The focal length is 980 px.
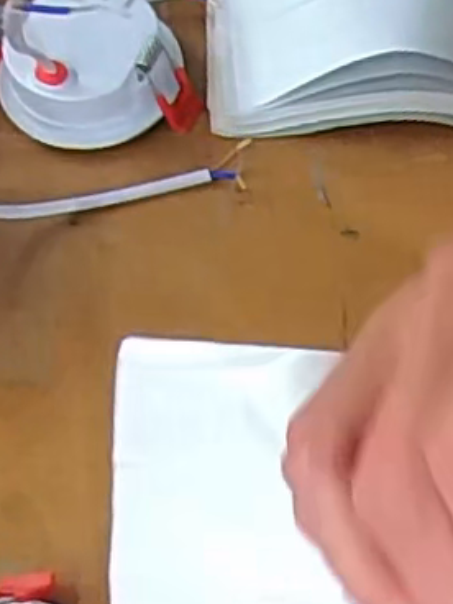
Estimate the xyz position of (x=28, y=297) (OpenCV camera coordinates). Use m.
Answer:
(-0.070, -0.001, 0.348)

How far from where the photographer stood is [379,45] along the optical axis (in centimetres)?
35.9

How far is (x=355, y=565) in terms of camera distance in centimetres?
19.0

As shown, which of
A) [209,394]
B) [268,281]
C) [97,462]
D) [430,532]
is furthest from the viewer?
[268,281]

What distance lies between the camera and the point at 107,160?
1.244 feet

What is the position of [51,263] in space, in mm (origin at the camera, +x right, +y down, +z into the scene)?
(-63, -14, 355)

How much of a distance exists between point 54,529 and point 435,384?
0.169m

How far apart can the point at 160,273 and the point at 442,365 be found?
0.619ft

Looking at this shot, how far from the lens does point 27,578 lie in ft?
0.966

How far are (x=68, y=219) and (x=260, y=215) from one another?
7.1 centimetres

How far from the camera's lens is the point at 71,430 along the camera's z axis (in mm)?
324

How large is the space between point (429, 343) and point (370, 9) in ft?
0.740

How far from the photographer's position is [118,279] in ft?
1.158

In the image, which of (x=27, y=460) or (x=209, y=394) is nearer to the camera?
(x=209, y=394)

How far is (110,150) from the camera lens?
380mm

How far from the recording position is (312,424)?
0.206m

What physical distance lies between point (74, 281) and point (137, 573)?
125 millimetres

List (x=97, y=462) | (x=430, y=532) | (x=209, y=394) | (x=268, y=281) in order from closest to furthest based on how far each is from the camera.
1. (x=430, y=532)
2. (x=209, y=394)
3. (x=97, y=462)
4. (x=268, y=281)

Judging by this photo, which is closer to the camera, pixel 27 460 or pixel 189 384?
pixel 189 384

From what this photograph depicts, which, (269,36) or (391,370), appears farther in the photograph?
(269,36)

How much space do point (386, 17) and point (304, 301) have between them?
0.114m

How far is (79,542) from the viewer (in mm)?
303

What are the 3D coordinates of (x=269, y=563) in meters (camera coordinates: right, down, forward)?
(0.011, 0.065, 0.245)
